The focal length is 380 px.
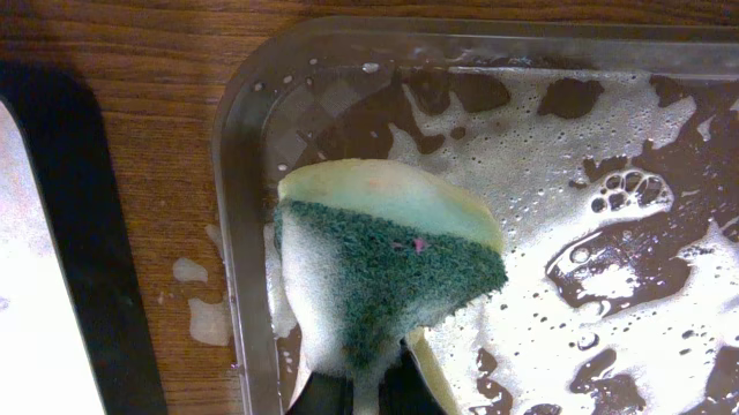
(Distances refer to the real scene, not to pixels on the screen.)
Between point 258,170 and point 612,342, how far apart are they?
180 millimetres

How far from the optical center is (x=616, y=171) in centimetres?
14.6

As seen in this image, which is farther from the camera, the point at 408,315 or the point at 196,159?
the point at 196,159

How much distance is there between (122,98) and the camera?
0.14 m

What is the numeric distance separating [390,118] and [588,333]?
5.37 inches

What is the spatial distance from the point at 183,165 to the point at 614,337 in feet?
0.68

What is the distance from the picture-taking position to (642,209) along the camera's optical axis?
0.496ft

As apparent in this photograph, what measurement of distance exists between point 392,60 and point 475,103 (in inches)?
1.35

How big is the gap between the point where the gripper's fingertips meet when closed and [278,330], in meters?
0.10

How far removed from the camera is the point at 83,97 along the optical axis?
0.450ft

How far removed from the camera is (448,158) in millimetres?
146

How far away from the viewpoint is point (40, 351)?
18.2 centimetres

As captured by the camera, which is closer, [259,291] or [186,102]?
[186,102]

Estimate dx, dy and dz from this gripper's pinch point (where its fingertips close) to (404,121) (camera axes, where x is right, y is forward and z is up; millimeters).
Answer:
(14, 46, 66)

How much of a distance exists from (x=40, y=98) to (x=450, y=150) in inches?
5.40

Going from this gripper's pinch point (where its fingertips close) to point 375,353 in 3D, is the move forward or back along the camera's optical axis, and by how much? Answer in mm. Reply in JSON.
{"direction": "back", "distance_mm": 21}

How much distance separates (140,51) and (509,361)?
0.21m

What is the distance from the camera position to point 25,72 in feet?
0.42

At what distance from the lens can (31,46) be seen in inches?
5.39

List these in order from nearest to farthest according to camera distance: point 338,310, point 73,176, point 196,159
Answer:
point 338,310 < point 73,176 < point 196,159

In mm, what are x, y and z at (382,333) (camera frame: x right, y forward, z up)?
(3, 78, -26)

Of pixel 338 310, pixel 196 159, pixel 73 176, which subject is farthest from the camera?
pixel 196 159

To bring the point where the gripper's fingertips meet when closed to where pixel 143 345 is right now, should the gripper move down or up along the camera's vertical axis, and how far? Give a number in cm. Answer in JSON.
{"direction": "down", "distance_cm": 3.1}

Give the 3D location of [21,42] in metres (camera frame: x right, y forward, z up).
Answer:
(-0.128, 0.136, 0.061)

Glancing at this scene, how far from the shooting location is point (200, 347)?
18.5 centimetres

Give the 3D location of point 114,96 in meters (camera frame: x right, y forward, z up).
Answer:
(-0.098, 0.143, 0.043)
